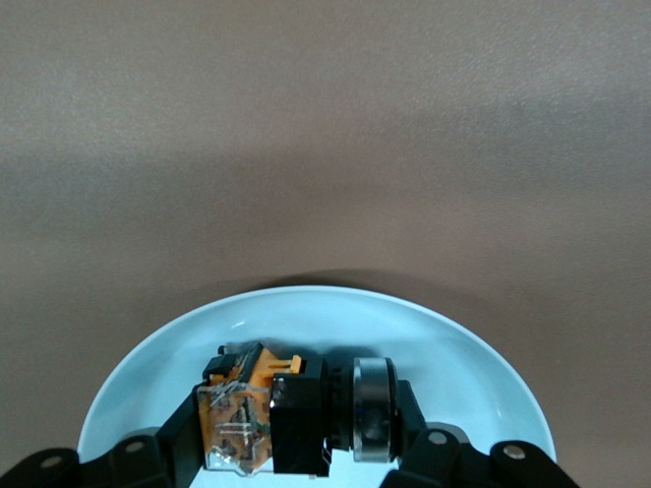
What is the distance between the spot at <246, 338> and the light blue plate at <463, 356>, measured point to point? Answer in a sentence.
From the spot at <246, 338> to the light blue plate at <463, 356> it is 81 millimetres.
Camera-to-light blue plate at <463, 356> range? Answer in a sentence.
From the lens, the light blue plate at <463, 356> is about 146 millimetres away.
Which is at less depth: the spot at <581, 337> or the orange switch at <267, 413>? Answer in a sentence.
For the spot at <581, 337> versus the orange switch at <267, 413>, closer to the camera is the orange switch at <267, 413>.
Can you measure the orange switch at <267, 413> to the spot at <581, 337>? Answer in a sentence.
The distance of the orange switch at <267, 413> from the spot at <581, 337> is about 121 millimetres.
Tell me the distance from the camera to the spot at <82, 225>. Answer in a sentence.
From the viewpoint of this photo, the spot at <82, 225> is 141 millimetres away.
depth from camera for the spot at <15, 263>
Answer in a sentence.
The distance between the lens and the spot at <15, 263> is 146 millimetres.
